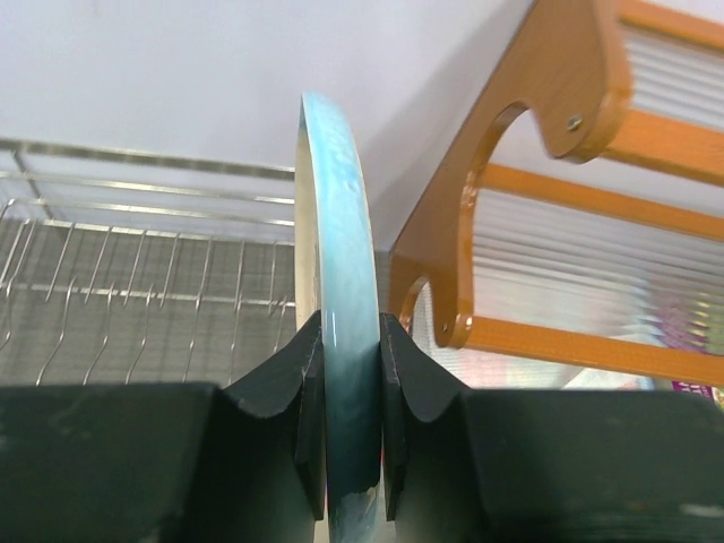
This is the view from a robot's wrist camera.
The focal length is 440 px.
The point at (568,209) is at a depth of 35.8cm.
The vector from the rack at (137,294) to the cream-and-light-blue plate at (337,226) has a length of 35.0cm.
The distance between the lens and the point at (57,98) is 28.6cm.
Between the point at (57,98) and the point at (53,525), the distance is 34.0cm.
For the cream-and-light-blue plate at (337,226) versus the rack at (137,294), closer to the camera is the cream-and-light-blue plate.
Looking at the point at (53,525) and the point at (24,171), the one further back is the point at (24,171).
The photo places the point at (183,57) at a depth of 25.9cm.
